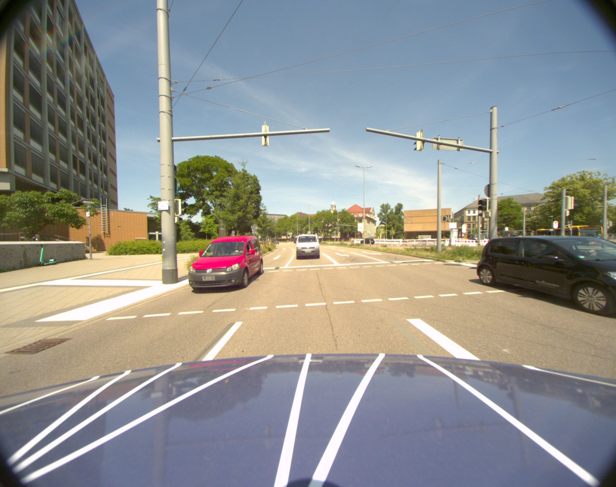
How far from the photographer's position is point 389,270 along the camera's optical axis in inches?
424

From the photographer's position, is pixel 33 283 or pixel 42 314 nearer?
pixel 42 314

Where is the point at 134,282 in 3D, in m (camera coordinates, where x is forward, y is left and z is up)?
(8.74, 7.05, -1.47)

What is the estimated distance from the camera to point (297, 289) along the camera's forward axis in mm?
7426

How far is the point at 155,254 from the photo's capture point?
73.5 ft

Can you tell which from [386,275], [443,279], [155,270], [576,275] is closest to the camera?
[576,275]

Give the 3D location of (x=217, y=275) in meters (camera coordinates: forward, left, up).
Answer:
(6.47, 2.75, -0.87)

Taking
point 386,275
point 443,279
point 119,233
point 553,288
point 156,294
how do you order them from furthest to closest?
point 119,233 → point 386,275 → point 443,279 → point 156,294 → point 553,288

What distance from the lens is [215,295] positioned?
22.4 ft

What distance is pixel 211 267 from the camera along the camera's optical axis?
673 centimetres

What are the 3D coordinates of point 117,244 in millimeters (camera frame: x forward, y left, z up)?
(26505, 23475, 226)

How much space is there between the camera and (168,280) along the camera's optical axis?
7860 millimetres

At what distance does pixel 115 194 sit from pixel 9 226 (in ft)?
145

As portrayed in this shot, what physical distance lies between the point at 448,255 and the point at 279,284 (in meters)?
12.4

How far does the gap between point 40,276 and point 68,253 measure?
245 inches

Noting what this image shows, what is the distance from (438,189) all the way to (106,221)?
35.1 m

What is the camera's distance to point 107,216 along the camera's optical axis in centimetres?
2574

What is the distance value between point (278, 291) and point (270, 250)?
74.4 ft

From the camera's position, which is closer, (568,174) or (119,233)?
(119,233)

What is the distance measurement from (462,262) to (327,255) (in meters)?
11.1

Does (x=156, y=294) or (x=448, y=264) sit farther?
(x=448, y=264)

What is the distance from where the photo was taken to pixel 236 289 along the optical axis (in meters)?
6.91

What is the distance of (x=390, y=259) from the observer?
50.2 feet
